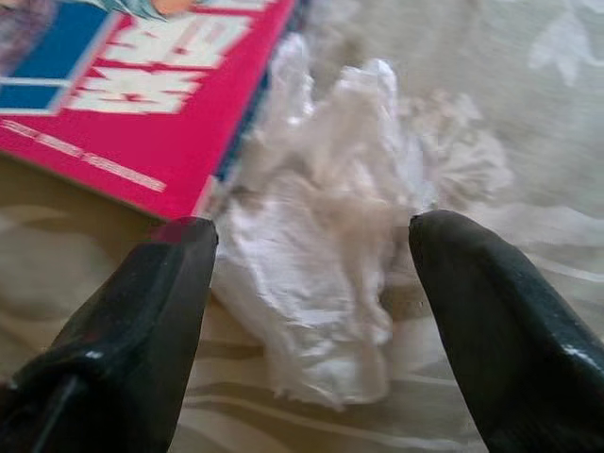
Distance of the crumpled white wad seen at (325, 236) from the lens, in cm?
10.7cm.
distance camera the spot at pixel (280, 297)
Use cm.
10.1cm.
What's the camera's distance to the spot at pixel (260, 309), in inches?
4.0in.
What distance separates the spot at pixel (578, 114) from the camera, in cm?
13.3cm.
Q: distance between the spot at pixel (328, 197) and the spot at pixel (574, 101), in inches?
3.9in.
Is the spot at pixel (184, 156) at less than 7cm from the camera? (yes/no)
No.
